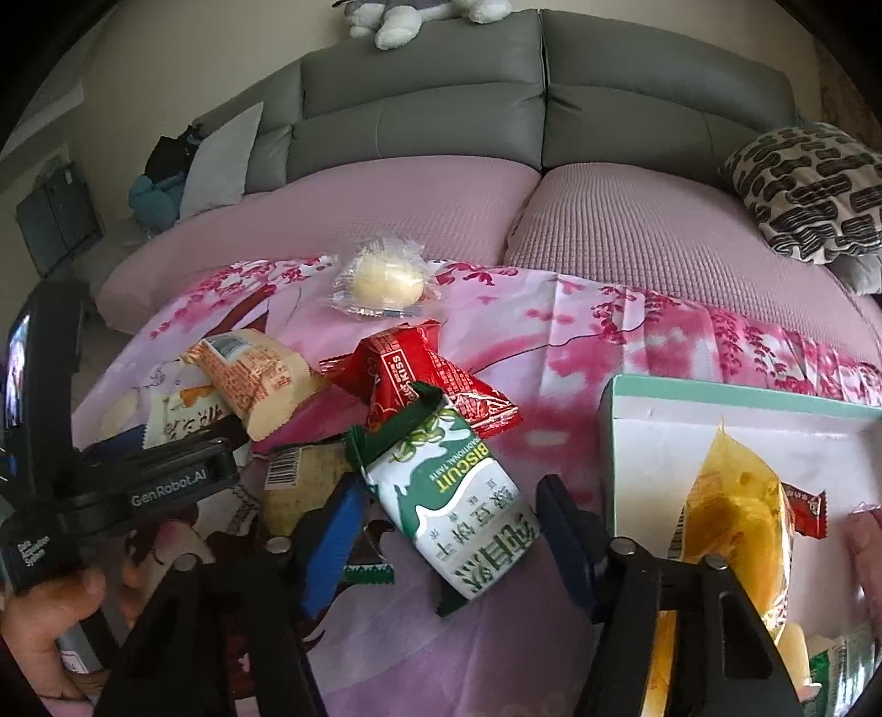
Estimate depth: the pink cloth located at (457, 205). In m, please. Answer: Somewhere near 0.420m.
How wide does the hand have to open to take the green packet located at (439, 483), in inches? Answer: I'd put it at 1.5in.
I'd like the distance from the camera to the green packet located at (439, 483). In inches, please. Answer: It's 4.1in away.
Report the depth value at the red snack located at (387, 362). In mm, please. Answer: I'd say 138mm.
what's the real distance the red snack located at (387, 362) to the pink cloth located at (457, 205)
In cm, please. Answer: Just about 37.3cm.
